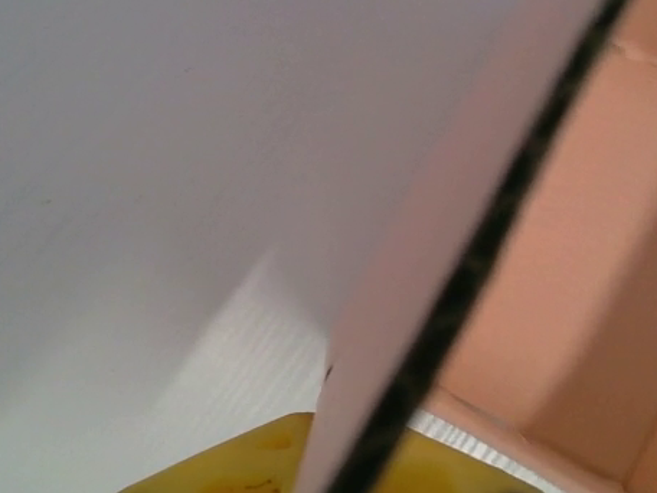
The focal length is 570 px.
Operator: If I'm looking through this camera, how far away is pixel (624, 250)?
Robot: 8.1 in
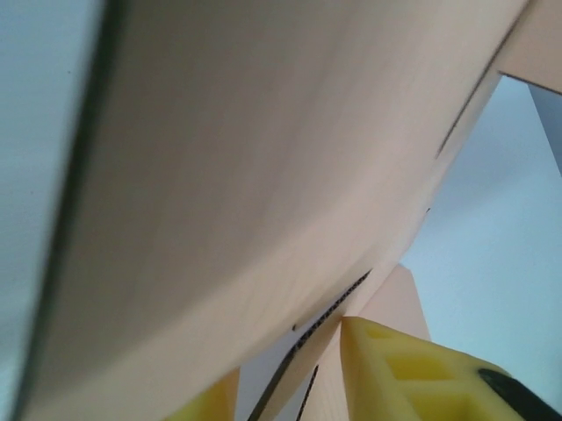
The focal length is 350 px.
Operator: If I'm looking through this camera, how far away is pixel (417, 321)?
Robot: 10.2 in
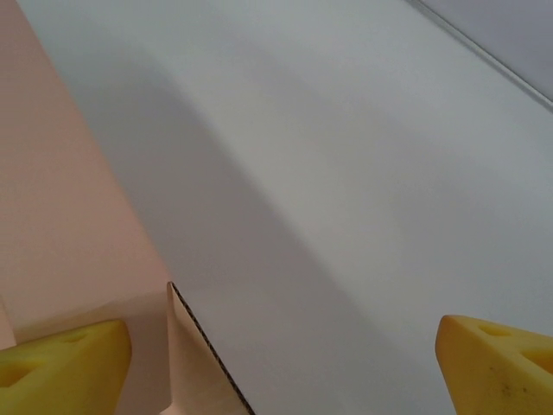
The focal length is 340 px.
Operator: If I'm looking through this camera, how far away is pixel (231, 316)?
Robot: 7.4 in
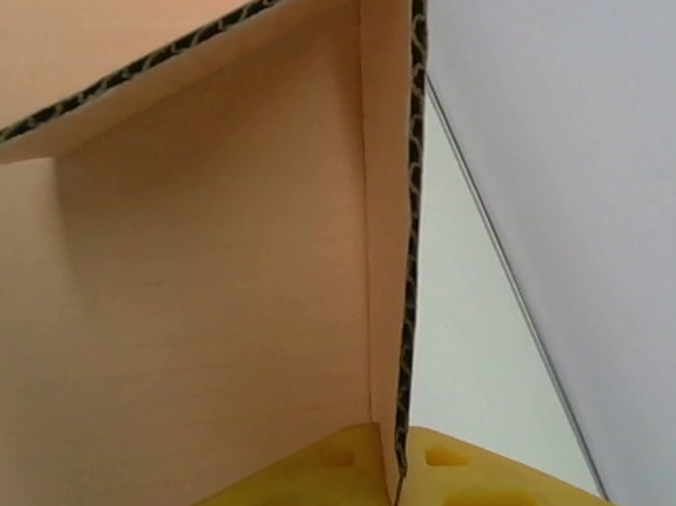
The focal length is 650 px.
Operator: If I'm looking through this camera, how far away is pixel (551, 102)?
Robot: 16.1 in
